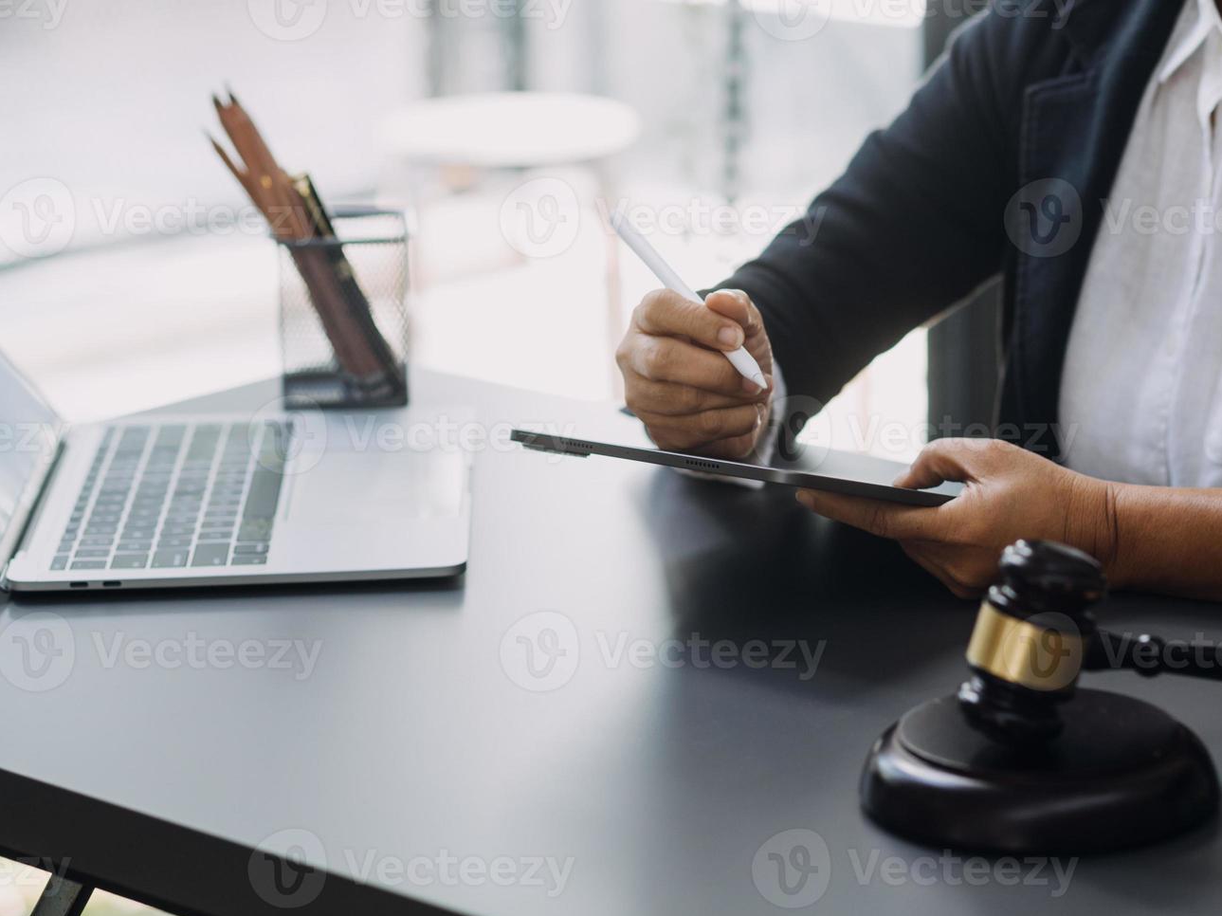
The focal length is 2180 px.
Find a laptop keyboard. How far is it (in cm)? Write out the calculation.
Pixel: (176, 498)
Opposite edges: (63, 533), (282, 465)
Span in pixels = √((282 - 63)² + (533 - 465)²) = 229 px
Actual span ≈ 11.7 cm
Depth = focal length · actual span / span in pixels = 2180 · 11.7 / 229 = 111.4 cm
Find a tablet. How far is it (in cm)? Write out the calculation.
Pixel: (790, 471)
Opposite edges: (509, 435), (960, 488)
Span in pixels = √((960 - 509)² + (488 - 435)²) = 454 px
Actual span ≈ 21.2 cm
Depth = focal length · actual span / span in pixels = 2180 · 21.2 / 454 = 101.8 cm
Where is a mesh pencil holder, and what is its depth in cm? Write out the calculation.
Pixel: (346, 312)
Opposite edges: (337, 406), (356, 208)
Span in pixels = √((356 - 337)² + (406 - 208)²) = 199 px
Actual span ≈ 12.0 cm
Depth = focal length · actual span / span in pixels = 2180 · 12.0 / 199 = 131.5 cm
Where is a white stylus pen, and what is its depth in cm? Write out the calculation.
Pixel: (683, 290)
Opposite edges: (611, 213), (765, 388)
Span in pixels = √((765 - 611)² + (388 - 213)²) = 233 px
Actual span ≈ 12.2 cm
Depth = focal length · actual span / span in pixels = 2180 · 12.2 / 233 = 114.1 cm
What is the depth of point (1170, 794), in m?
0.804
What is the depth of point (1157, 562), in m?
1.004
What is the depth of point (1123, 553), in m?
1.008
